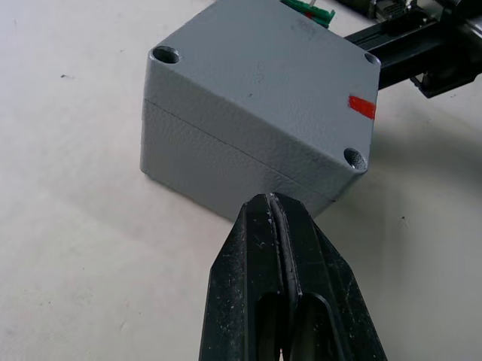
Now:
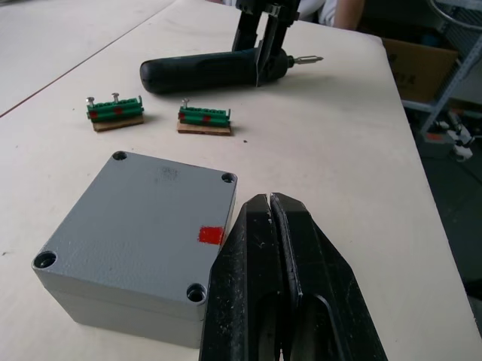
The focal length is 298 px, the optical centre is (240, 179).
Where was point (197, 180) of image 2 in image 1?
[338, 48]
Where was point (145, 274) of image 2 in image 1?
[293, 117]
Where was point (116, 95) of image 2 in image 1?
out of view
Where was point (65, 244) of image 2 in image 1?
[188, 48]
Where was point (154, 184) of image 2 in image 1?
[290, 32]
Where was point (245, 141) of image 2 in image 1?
hidden
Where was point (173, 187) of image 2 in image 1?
[313, 43]
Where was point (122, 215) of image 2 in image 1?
[257, 46]
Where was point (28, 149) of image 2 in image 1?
out of view
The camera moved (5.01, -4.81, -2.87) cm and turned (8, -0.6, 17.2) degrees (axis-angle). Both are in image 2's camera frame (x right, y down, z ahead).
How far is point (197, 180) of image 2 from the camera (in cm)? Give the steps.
Match in image 1: (338, 48)
Lens distortion: small
Corrected for the turn = (338, 48) rotated by (-8, 0.6, -17.2) degrees = (301, 72)
Shift in y = 72 - 180 = -108 px
Pixels from centre = 72 - 179 = -107 px
Depth = (focal length × move down - pixels from centre × move ahead) / shift = (298 × (-4.81) - (-107) × (-2.87)) / (-108) = (-1433.38 - 307.09) / (-108) = -1740.47 / (-108) = 16.1 cm
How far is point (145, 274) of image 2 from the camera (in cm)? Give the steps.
Match in image 1: (293, 117)
Lens distortion: small
Corrected for the turn = (293, 117) rotated by (-8, 0.6, -17.2) degrees = (281, 146)
Shift in x = 281 - 145 = 136 px
Pixels from centre = 281 - 240 = 41 px
Depth = (focal length × move right - pixels from centre × move ahead) / shift = (298 × 5.01 - 41 × (-2.87)) / 136 = (1492.98 - (-117.67)) / 136 = 1610.65 / 136 = 11.8 cm
